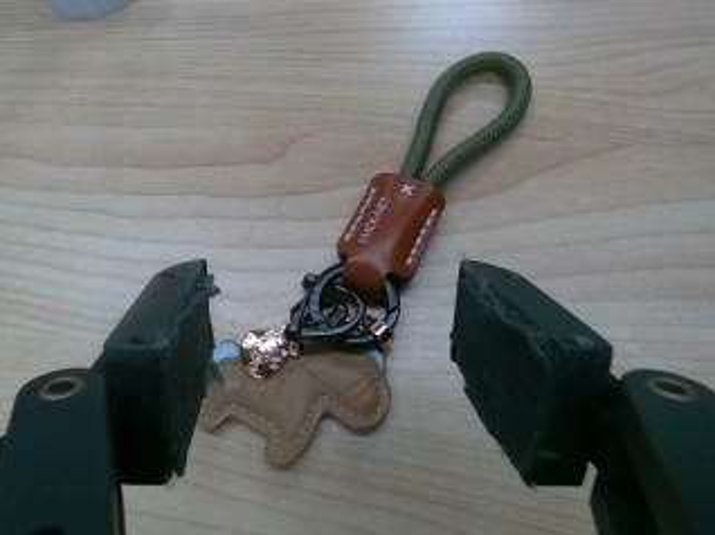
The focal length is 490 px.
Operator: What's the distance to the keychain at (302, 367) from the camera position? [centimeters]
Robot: 14.5 centimeters
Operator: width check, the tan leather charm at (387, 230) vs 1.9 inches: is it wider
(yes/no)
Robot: No
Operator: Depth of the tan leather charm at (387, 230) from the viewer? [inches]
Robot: 5.9 inches
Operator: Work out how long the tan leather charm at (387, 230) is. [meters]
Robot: 0.039 meters
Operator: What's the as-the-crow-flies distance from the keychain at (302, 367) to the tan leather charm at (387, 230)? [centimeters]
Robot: 4.9 centimeters
